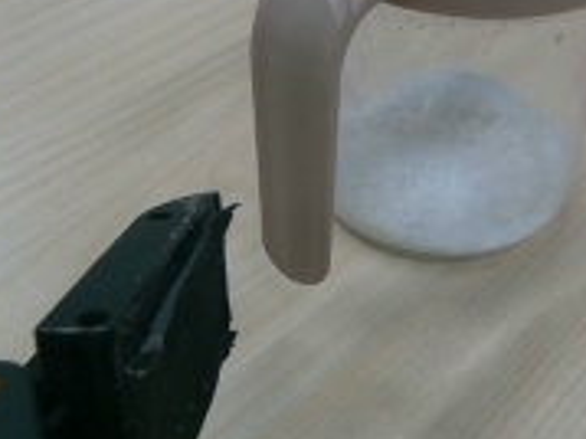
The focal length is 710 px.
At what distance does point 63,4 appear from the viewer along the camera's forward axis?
0.931ft

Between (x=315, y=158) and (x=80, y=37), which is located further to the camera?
(x=80, y=37)

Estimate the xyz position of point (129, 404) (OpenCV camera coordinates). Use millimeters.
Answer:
(-15, 18, 72)

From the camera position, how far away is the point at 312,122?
127mm

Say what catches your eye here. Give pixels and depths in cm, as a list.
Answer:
- little white powder (450, 165): 16.2 cm

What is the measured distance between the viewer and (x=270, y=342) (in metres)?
0.176

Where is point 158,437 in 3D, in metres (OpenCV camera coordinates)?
(-0.013, 0.022, 0.077)

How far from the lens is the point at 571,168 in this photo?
6.99 inches

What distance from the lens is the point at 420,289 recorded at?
183 millimetres

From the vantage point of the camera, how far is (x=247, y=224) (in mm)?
202

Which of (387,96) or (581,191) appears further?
(581,191)

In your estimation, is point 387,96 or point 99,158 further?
point 99,158

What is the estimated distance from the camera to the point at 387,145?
16.2 cm

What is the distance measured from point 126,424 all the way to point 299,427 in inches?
3.69

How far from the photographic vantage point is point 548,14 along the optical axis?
0.129 m

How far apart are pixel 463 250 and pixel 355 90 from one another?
0.186 feet

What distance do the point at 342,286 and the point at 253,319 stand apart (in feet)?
0.079

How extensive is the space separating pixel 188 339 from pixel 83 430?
16mm
